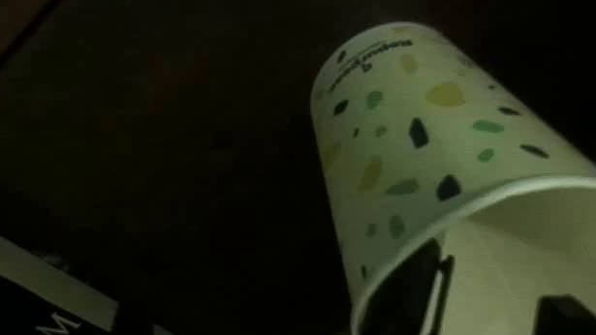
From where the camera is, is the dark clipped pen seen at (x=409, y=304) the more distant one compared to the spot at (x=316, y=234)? nope
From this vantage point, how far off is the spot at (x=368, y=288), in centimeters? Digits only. 19.4
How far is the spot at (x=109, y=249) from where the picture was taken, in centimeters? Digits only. 31.3
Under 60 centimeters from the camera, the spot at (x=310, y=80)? yep
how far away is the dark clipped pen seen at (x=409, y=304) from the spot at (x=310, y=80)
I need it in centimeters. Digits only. 11.2
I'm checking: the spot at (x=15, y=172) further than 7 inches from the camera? yep
